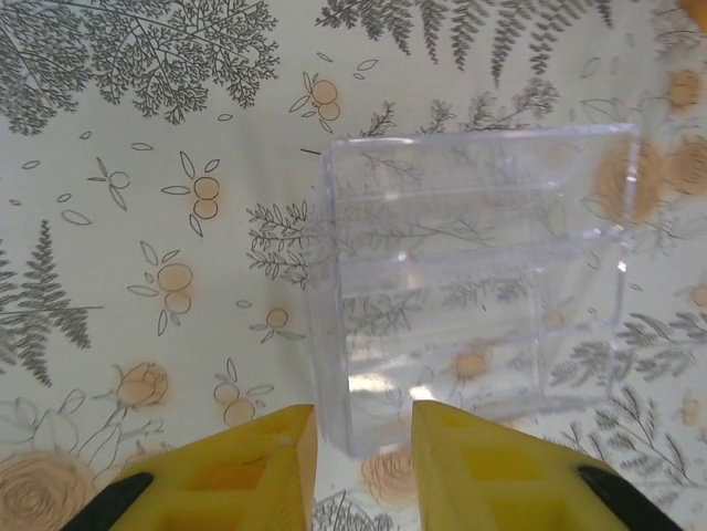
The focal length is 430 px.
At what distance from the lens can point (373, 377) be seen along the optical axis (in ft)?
0.620

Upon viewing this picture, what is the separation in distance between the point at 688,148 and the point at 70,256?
289 millimetres

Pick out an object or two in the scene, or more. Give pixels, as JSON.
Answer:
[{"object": "colourless clear box", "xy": [474, 300]}]

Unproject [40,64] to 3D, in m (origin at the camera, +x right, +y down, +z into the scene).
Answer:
(-0.114, -0.073, 0.154)

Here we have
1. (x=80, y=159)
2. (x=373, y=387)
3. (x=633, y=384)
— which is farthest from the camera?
(x=633, y=384)

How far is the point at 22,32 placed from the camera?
0.498 feet

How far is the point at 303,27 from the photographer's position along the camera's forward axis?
0.566ft

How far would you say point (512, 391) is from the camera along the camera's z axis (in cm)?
20.4

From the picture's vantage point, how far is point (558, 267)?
206mm

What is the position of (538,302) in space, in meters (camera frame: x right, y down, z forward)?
(0.086, 0.017, 0.205)

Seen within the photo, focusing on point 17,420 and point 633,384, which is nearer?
point 17,420

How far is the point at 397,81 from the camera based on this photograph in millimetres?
183

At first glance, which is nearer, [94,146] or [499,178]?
[94,146]

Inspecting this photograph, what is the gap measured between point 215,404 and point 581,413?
0.176 metres

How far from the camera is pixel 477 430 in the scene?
0.248 ft

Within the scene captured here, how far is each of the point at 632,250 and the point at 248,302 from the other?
188mm

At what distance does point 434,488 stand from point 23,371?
0.537 feet

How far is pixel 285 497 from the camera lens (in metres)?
0.063
